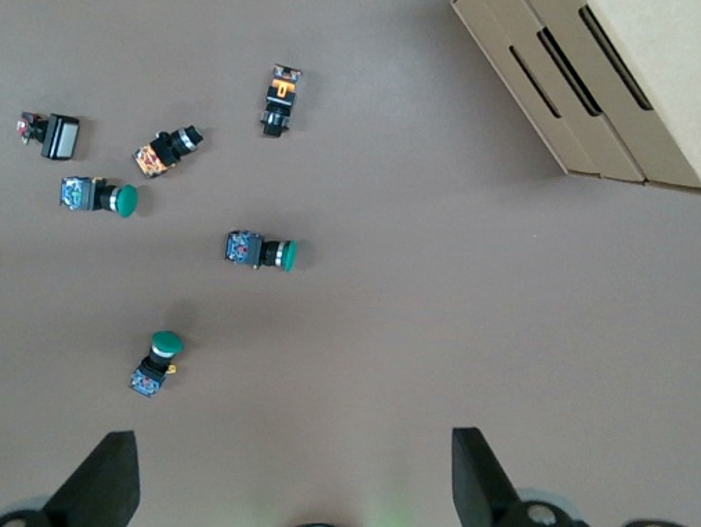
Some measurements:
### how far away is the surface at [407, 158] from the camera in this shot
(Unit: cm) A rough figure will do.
Its depth is about 63 cm.

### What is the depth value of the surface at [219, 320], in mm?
Looks like 666 mm.

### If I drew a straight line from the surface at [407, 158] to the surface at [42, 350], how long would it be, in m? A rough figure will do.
Somewhere around 0.52 m.

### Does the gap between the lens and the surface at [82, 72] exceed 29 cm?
yes

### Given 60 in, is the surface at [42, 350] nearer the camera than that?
yes

